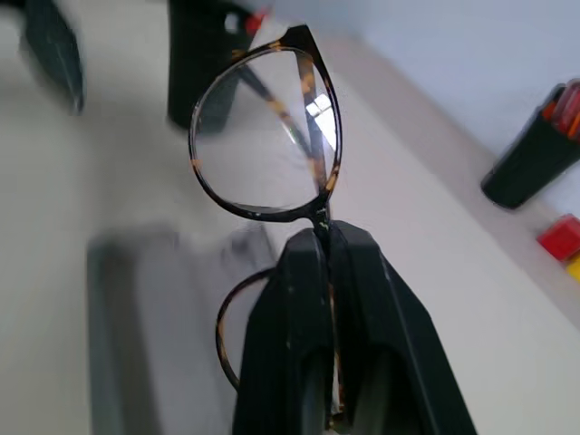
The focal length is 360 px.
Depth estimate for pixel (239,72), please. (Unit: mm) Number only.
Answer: 120
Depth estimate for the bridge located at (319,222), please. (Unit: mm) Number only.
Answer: 108
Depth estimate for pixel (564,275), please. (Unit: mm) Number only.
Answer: 417
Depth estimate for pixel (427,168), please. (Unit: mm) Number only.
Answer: 481
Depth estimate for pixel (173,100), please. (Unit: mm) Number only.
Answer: 332
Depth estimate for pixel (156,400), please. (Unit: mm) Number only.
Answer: 193
